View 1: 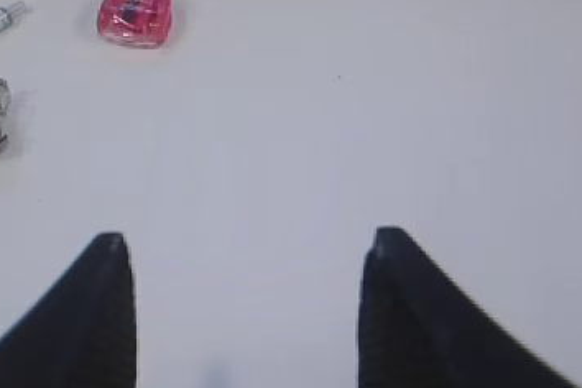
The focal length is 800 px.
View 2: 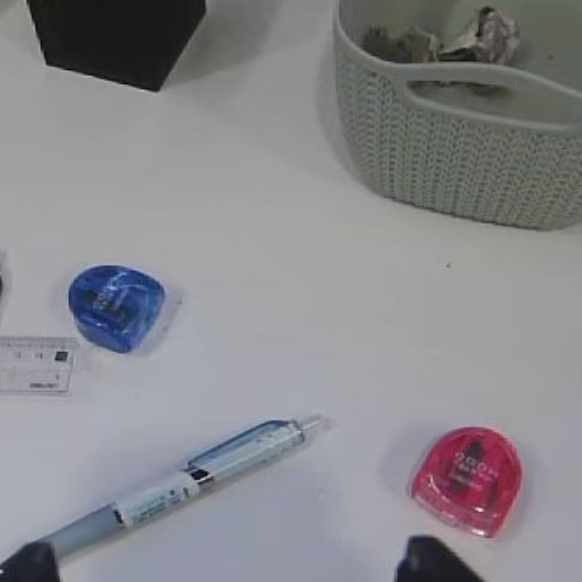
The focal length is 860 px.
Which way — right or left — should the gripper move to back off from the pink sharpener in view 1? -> right
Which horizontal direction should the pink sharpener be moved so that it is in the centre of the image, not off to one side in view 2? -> left
